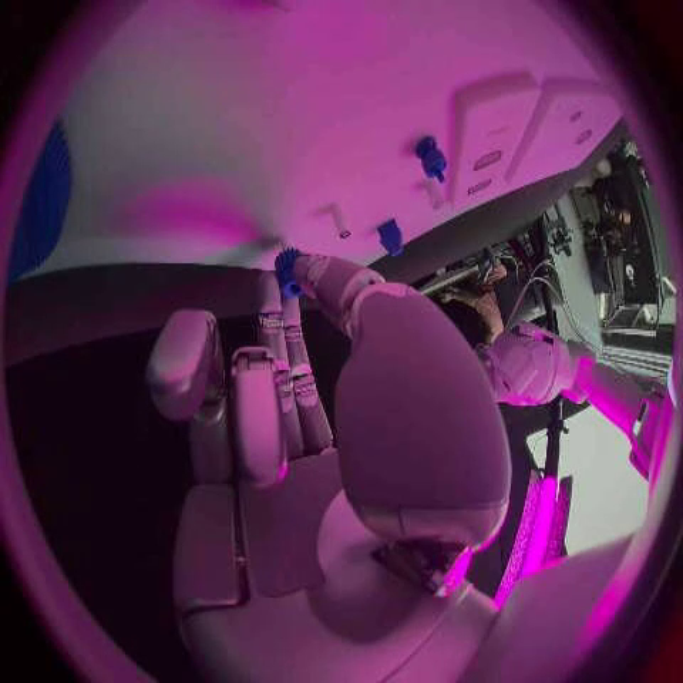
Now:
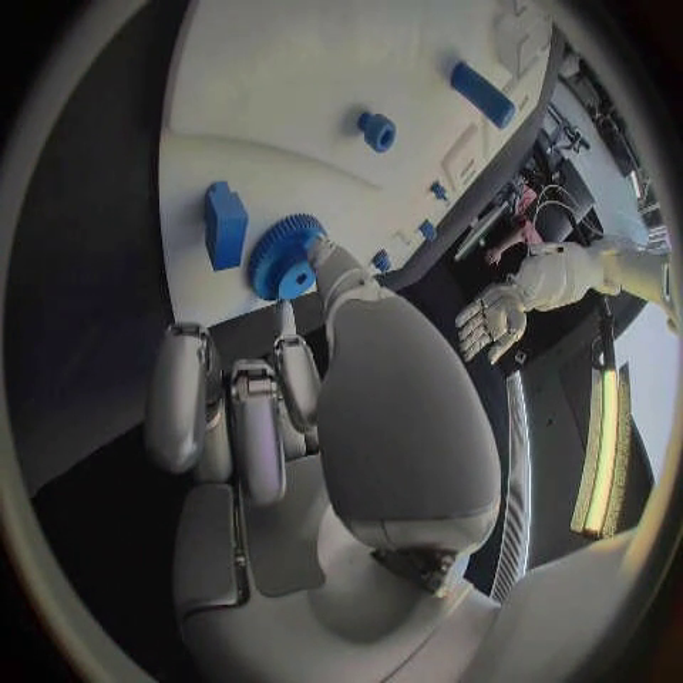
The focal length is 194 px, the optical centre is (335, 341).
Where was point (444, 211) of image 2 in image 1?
[424, 227]
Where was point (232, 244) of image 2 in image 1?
moved
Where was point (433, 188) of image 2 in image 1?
[423, 148]
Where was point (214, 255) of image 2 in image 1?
moved
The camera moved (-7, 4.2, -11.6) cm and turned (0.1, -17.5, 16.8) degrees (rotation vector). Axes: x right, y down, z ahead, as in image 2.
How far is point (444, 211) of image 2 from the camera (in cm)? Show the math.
Match in image 1: (424, 227)
Lens distortion: too large to triangulate
Depth ≈ 28.0 cm
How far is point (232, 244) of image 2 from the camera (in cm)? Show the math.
Match in image 1: it moved, so can't triangulate
Depth ≈ 6.7 cm
